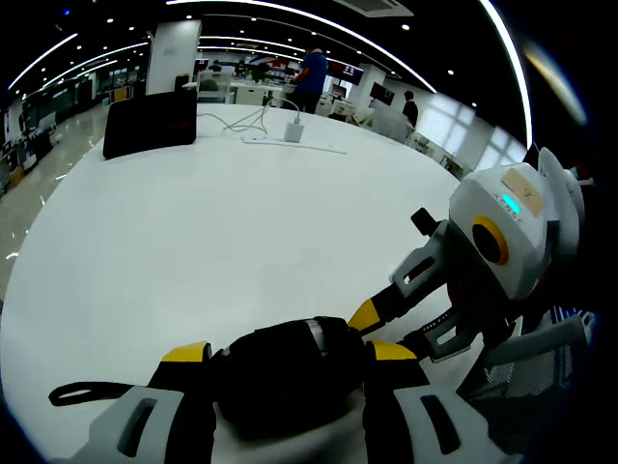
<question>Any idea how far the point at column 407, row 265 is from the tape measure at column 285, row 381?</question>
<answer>12.8 centimetres</answer>
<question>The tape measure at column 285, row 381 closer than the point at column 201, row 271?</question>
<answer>yes</answer>
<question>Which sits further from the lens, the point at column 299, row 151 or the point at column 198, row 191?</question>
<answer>the point at column 299, row 151</answer>
